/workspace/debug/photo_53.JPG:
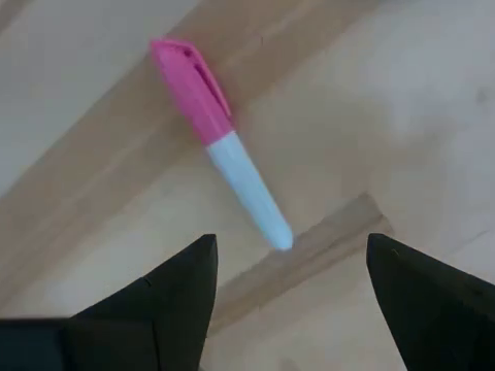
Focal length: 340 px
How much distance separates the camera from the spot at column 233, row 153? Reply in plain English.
I'd estimate 0.12 m.
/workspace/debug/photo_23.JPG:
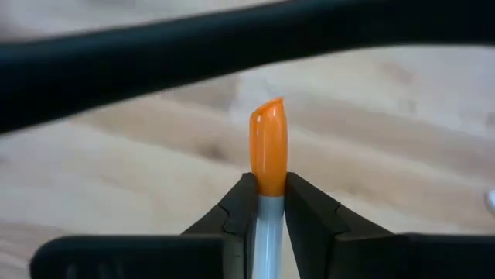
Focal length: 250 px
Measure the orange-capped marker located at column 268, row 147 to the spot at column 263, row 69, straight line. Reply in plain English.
The distance is about 0.15 m.
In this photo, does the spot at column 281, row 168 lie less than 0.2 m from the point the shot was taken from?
Yes
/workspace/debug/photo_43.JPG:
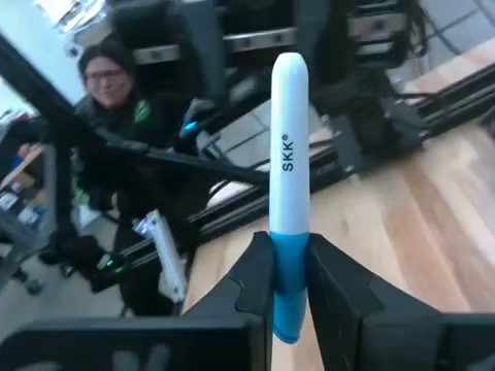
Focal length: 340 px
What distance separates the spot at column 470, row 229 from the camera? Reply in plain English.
About 0.33 m.
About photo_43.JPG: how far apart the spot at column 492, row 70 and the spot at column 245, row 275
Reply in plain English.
I'd say 0.53 m.
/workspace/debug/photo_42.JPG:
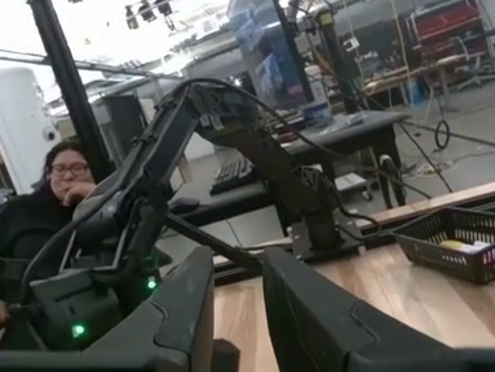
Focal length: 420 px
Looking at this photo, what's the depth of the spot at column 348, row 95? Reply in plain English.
Estimated at 1.67 m.
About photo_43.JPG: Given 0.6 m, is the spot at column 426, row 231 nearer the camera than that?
Yes
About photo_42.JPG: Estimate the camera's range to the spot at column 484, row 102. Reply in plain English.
About 4.41 m from the camera.
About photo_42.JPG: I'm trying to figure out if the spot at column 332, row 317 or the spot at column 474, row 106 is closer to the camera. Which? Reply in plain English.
The nearer one is the spot at column 332, row 317.
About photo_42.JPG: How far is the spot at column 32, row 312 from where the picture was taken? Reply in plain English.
0.31 m from the camera.
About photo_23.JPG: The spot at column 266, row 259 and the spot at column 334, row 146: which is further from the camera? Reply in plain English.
The spot at column 334, row 146 lies farther out.
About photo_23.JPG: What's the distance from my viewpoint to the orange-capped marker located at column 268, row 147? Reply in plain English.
0.10 m or so.
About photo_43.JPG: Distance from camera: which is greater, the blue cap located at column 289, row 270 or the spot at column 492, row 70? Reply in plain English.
The spot at column 492, row 70, it's more distant.
